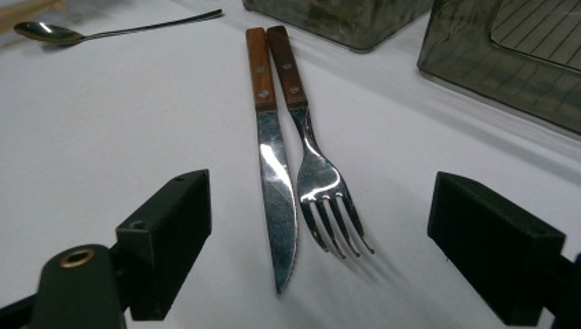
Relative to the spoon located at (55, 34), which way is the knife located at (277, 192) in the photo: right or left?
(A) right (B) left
A
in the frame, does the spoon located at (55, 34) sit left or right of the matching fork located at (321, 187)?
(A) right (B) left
B
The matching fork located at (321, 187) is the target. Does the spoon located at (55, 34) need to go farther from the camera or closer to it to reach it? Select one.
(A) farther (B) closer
B
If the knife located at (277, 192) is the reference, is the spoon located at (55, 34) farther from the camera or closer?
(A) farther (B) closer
A
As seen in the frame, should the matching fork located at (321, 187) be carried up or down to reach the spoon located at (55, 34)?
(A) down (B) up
B
